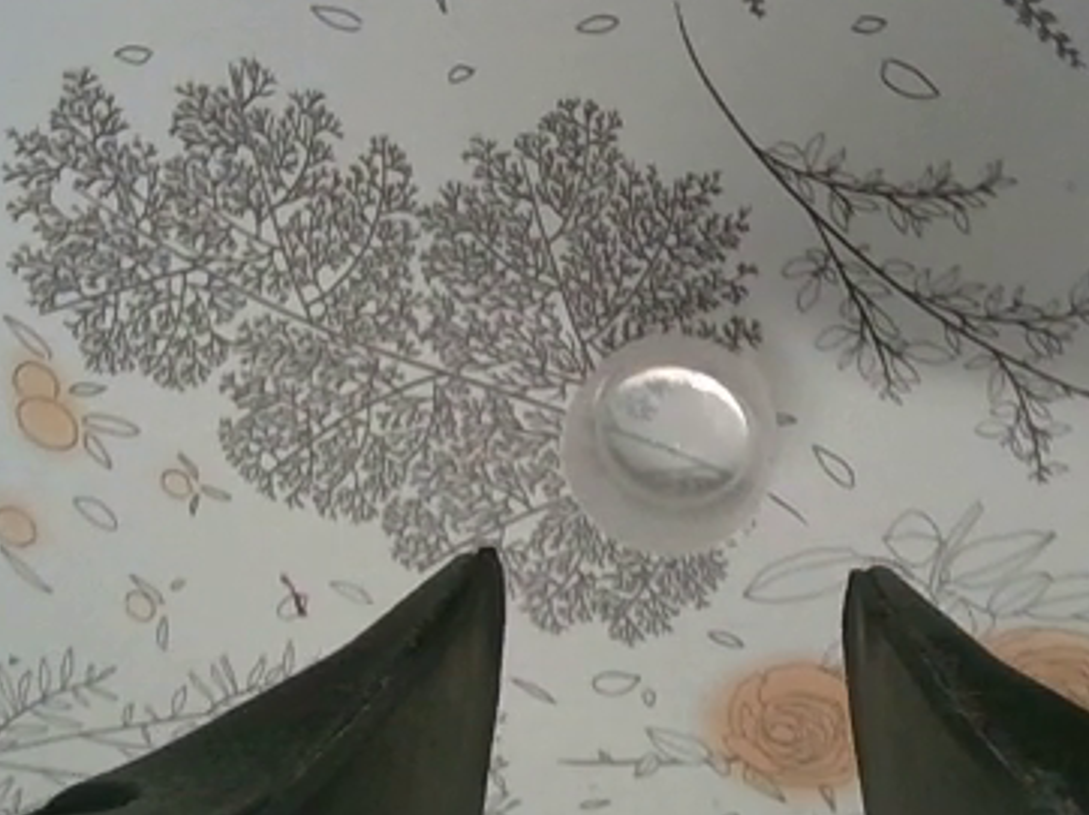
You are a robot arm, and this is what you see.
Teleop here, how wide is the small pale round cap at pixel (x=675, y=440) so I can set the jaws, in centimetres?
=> 3.4 cm
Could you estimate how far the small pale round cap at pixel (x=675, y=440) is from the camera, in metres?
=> 0.188 m
